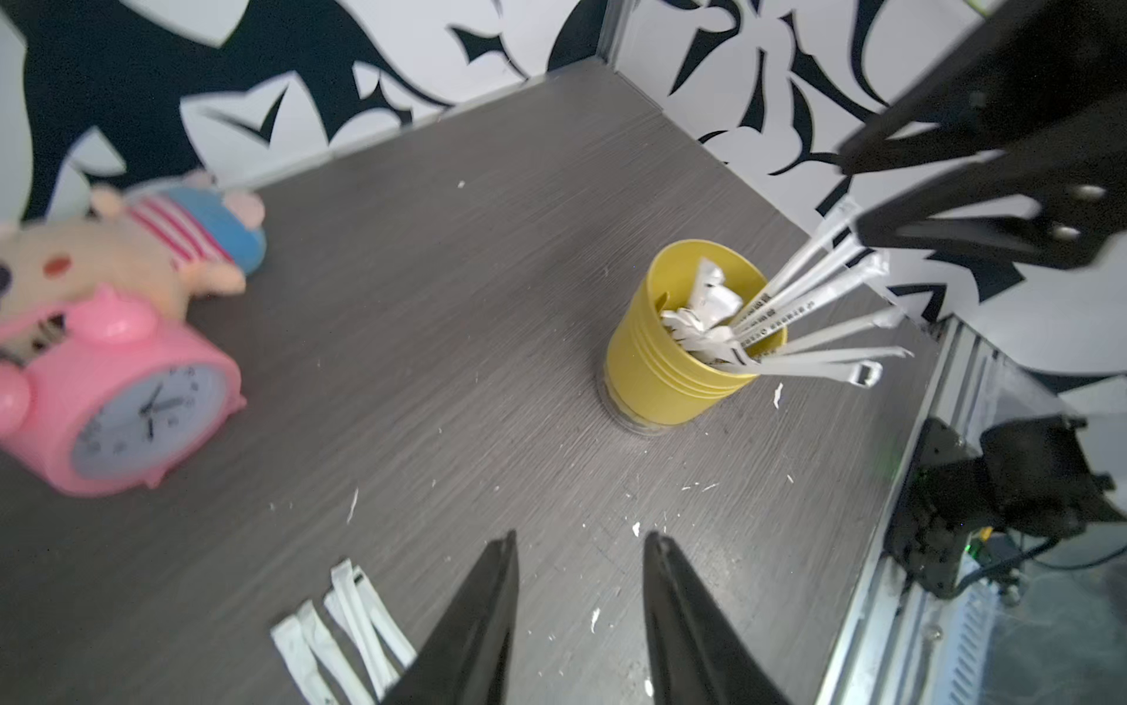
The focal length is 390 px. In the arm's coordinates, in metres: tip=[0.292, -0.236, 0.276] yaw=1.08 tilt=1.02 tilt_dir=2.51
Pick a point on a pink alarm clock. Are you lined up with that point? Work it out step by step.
Pink alarm clock: pixel (127, 395)
Spot straight below the gripper: (499, 581)
Error right in the image ~ -0.241 m
Error up in the image ~ 0.091 m
Image right, in the arm's axes = (cos(yaw), sin(yaw)) = (cos(1.08), sin(1.08)) = (0.471, 0.882)
Image up, in the arm's axes = (-sin(yaw), cos(yaw)) = (-0.882, 0.471)
Move = error right * image right + error up * image up = -0.241 * (0.471, 0.882) + 0.091 * (-0.882, 0.471) = (-0.194, -0.170) m
Target = tip + move = (0.292, -0.236) + (-0.194, -0.170) = (0.098, -0.406) m
Length of the move = sqrt((-0.194)**2 + (-0.170)**2) = 0.258 m
Lined up (within 0.02 m)? 0.258 >= 0.02, so no
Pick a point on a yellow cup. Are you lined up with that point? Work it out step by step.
Yellow cup: pixel (659, 385)
Spot straight below the gripper: (499, 581)
Error right in the image ~ 0.107 m
Error up in the image ~ 0.125 m
Image right, in the arm's axes = (cos(yaw), sin(yaw)) = (cos(1.08), sin(1.08)) = (0.471, 0.882)
Image up, in the arm's axes = (-sin(yaw), cos(yaw)) = (-0.882, 0.471)
Move = error right * image right + error up * image up = 0.107 * (0.471, 0.882) + 0.125 * (-0.882, 0.471) = (-0.060, 0.153) m
Target = tip + move = (0.292, -0.236) + (-0.060, 0.153) = (0.232, -0.083) m
Length of the move = sqrt((-0.060)**2 + 0.153**2) = 0.164 m
Lined up (within 0.02 m)? 0.164 >= 0.02, so no
